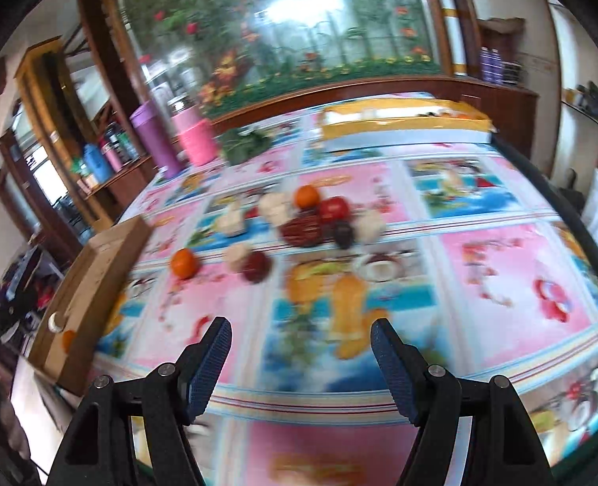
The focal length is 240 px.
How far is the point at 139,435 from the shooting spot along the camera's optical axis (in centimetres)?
11.7

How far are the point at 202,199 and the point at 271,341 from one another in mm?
296

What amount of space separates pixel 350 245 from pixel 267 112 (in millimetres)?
1257

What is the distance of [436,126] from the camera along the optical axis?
29.6cm

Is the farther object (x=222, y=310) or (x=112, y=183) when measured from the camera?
(x=112, y=183)

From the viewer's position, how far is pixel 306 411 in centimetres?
12.0

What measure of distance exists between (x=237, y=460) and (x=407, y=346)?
126 mm

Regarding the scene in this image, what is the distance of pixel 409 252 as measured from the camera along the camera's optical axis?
189mm

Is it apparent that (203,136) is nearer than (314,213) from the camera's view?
No

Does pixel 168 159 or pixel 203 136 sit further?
pixel 168 159

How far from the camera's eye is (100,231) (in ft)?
6.03

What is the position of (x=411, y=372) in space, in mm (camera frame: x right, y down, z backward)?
(37, 41, -64)

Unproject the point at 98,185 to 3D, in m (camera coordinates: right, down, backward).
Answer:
(-1.627, -0.494, -1.439)

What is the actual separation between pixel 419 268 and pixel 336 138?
0.25 m

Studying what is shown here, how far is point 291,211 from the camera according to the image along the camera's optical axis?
0.785 ft

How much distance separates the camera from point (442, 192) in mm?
232

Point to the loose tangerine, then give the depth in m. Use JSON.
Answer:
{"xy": [184, 263], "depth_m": 0.233}

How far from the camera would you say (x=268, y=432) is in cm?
11.3
